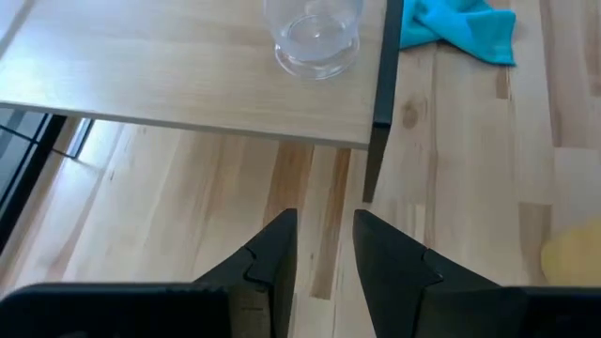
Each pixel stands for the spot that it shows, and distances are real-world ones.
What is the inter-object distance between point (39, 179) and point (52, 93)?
8.26 inches

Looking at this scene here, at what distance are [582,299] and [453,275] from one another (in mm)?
27

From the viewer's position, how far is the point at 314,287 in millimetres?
318

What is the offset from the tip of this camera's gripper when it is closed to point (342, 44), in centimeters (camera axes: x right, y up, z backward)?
(1.8, 11.0, -10.8)

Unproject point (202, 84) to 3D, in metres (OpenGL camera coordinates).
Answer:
(-0.081, 0.070, -0.246)

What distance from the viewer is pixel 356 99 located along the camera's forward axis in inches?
8.80

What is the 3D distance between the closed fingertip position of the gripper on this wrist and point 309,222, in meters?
0.237

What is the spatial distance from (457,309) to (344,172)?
0.313 m

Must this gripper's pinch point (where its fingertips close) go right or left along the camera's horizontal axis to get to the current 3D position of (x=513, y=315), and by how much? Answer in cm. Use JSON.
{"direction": "right", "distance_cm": 1.7}

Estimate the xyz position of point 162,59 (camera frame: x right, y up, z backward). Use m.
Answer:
(-0.120, 0.096, -0.260)

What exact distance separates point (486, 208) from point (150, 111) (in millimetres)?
344

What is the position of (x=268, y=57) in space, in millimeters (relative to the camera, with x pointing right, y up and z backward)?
(-28, 93, -247)

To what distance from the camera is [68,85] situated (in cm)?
26.2

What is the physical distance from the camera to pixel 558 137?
1.135 feet

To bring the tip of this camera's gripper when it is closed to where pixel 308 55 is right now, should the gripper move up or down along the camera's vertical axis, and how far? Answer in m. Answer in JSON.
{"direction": "up", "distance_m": 0.104}

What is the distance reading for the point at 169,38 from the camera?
10.51 inches

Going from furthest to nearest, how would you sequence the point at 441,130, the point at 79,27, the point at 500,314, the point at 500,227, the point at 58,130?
1. the point at 58,130
2. the point at 441,130
3. the point at 500,227
4. the point at 79,27
5. the point at 500,314

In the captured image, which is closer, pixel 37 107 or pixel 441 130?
pixel 37 107

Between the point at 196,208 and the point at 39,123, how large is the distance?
27.2 centimetres

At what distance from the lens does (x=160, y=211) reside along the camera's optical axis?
0.368 m

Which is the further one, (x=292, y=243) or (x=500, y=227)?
(x=500, y=227)

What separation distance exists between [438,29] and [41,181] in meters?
0.564

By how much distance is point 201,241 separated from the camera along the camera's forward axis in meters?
0.349

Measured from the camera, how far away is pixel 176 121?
0.237m

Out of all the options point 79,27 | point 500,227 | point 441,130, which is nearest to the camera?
point 79,27

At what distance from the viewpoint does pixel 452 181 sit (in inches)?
13.45

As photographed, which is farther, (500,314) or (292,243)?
(292,243)
